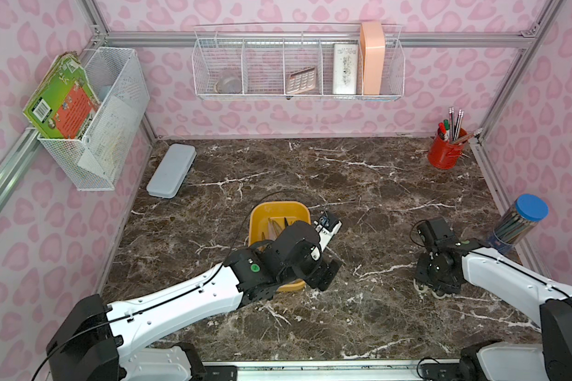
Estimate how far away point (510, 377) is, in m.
0.577
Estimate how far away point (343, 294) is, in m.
0.877
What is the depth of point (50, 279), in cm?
78.4
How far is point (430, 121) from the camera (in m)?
1.225
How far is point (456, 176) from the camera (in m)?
1.121
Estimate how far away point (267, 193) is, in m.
1.085
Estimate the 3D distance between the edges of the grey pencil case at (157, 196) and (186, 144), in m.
0.213
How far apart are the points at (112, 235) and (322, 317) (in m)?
0.668
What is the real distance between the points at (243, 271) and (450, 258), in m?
0.390
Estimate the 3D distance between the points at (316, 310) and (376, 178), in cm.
46.0
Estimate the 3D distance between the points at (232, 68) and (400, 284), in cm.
76.0
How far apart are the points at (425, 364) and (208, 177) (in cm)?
78.9
